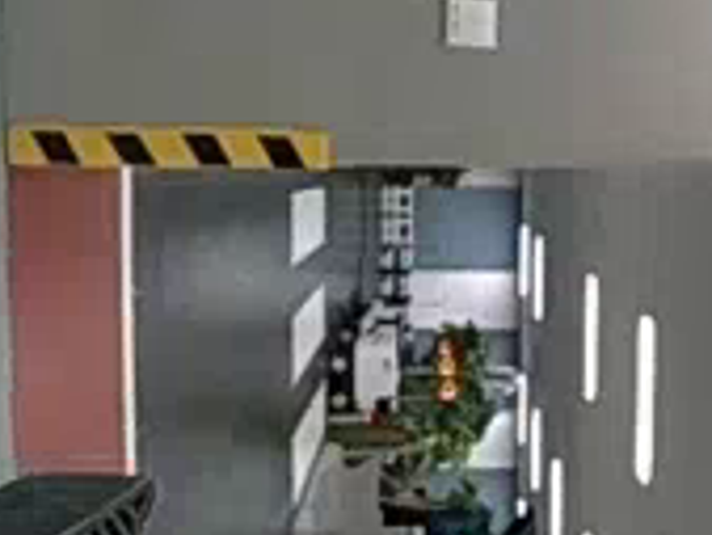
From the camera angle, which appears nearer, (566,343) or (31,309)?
(31,309)

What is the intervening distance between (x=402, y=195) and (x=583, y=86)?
7950 millimetres

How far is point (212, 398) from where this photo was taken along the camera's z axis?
4.721 meters

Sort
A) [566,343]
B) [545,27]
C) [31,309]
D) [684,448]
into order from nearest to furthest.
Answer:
1. [545,27]
2. [31,309]
3. [684,448]
4. [566,343]

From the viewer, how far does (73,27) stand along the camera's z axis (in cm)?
236.2

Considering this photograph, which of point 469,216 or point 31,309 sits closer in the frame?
point 31,309

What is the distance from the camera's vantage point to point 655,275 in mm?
6385

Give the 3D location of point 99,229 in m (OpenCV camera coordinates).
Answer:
(-0.842, -0.133, 3.200)

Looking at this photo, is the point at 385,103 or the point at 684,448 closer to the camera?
the point at 385,103

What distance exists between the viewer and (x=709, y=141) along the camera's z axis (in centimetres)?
222.8

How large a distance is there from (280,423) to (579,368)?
3.329 metres

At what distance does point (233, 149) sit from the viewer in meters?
2.357

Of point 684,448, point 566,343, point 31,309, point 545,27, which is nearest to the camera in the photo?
point 545,27

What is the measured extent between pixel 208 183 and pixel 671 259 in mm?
3180

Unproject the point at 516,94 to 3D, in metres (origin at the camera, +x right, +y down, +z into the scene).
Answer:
(0.409, -0.440, 2.269)

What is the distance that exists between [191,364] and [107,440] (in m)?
1.060

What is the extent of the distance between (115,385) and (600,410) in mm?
5514

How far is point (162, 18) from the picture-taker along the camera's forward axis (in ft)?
7.673

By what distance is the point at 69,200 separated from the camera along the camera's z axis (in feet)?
9.730

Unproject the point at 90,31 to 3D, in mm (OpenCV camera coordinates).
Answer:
(-651, -593, 2359)

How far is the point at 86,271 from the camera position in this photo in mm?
3103

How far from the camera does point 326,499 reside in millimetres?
8370

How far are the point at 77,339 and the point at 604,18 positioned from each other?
6.292 ft
